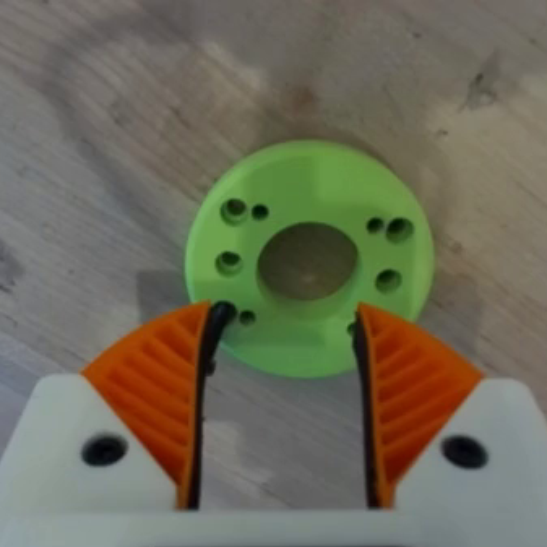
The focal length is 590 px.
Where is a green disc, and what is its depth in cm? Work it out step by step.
Location: (309, 180)
Edge pixels: (239, 309), (399, 182)
Apparent span = √((399 − 239)² + (309 − 182)²) = 204 px
True span ≈ 7.2 cm
Depth = focal length × true span ÷ apparent span = 590 × 7.2 ÷ 204 = 20.8 cm
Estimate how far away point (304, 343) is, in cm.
22.5
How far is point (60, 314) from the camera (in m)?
0.236
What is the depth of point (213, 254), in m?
0.214
